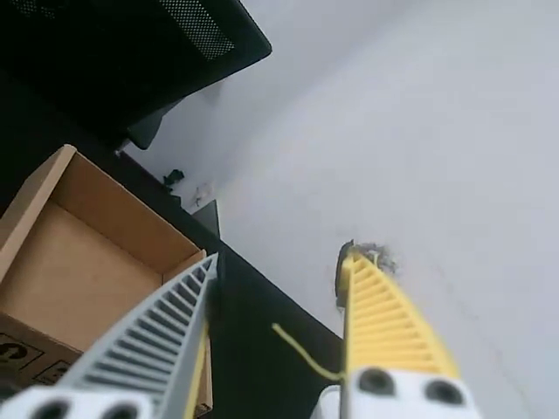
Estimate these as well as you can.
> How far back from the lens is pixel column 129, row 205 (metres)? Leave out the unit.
0.354
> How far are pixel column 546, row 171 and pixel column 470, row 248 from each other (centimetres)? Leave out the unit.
19.1
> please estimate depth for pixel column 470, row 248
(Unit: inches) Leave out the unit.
30.1
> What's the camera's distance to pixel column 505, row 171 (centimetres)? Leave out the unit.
77.1
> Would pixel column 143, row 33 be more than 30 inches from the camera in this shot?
no
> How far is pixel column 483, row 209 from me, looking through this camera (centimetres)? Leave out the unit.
77.4
